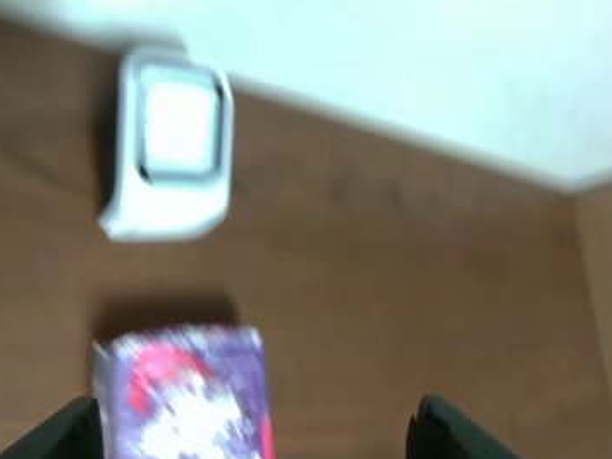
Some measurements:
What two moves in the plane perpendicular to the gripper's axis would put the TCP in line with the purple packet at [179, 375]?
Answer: Left 2 in; down 7 in
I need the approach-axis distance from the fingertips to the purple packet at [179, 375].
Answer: 9 in
